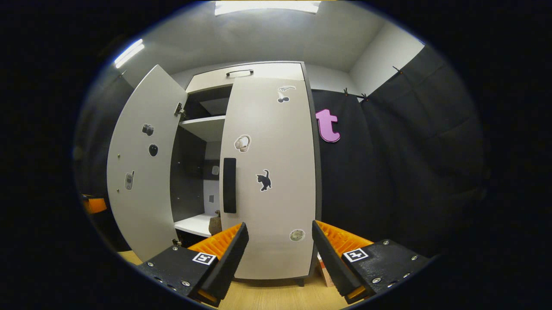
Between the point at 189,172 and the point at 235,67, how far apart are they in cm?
57.3

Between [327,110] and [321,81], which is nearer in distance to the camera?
[327,110]

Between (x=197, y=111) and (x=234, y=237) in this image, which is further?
(x=197, y=111)

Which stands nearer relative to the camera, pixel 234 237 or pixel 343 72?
pixel 234 237

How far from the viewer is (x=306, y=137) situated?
1.187 ft

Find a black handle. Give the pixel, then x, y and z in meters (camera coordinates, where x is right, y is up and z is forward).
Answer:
(229, 185), at (-0.104, -0.067, 0.285)

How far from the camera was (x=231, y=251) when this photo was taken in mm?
86

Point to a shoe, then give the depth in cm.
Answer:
(214, 224), 35.5 cm

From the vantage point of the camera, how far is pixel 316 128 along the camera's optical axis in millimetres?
370

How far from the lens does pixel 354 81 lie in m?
1.489

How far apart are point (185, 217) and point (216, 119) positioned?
48.4 cm

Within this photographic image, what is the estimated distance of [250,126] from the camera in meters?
0.367

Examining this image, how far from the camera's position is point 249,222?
1.004ft

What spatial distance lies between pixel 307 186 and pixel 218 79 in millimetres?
560

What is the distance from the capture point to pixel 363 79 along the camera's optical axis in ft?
4.188

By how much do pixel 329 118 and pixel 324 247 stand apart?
0.981 meters

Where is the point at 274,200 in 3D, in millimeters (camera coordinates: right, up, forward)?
(-7, -117, 321)

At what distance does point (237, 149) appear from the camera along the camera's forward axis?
350 mm

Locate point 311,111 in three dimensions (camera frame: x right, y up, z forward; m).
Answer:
(0.105, 0.160, 0.384)
